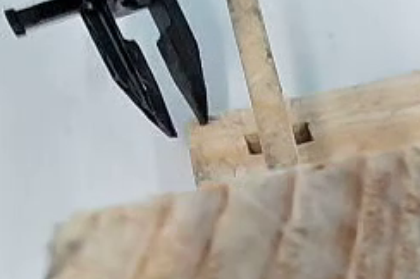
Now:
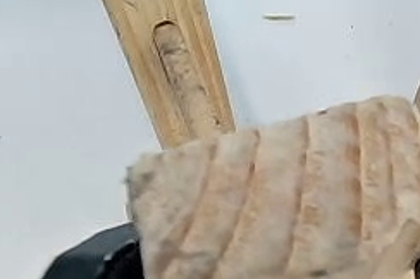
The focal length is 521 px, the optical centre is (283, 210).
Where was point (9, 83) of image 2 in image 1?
out of view
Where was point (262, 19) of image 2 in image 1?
out of view
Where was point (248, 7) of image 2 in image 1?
out of view
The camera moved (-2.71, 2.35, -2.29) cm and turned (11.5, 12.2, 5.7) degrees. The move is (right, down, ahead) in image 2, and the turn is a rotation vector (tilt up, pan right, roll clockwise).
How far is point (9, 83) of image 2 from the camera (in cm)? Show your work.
In image 1: out of view, so can't triangulate
Estimated depth ≈ 36.3 cm
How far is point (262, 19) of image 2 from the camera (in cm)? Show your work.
In image 1: out of view, so can't triangulate
Estimated depth ≈ 42.7 cm
